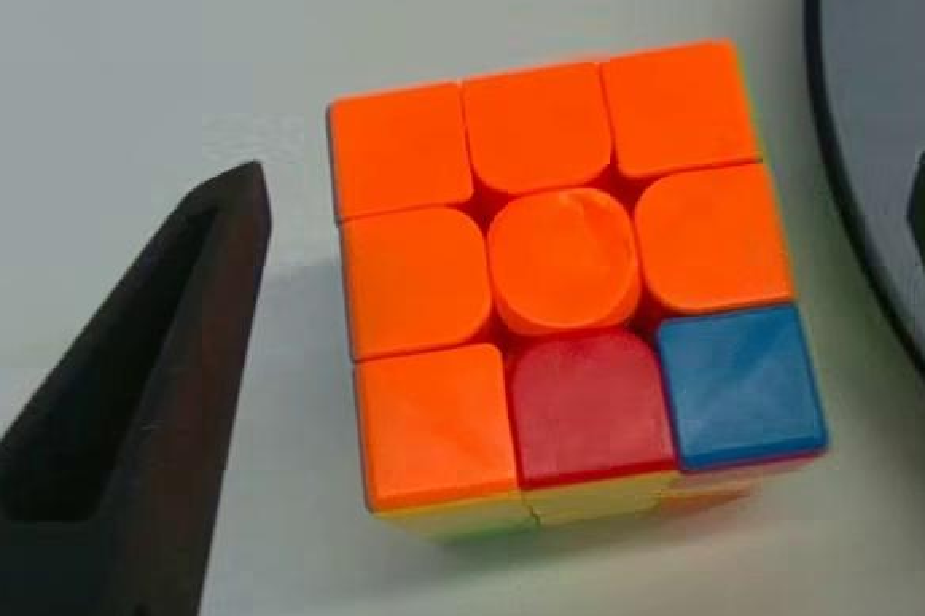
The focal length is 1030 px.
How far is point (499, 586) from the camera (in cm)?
17.5
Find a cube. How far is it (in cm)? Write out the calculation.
Pixel: (581, 365)
Edge pixels: (347, 326), (788, 260)
Apparent size = sqrt((788 - 347)^2 + (326 - 260)^2) = 446 px
True size: about 5.8 cm
Depth = focal length * true size / apparent size = 1030 * 5.8 / 446 = 13.4 cm
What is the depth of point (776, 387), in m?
0.128
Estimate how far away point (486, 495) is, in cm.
12.8
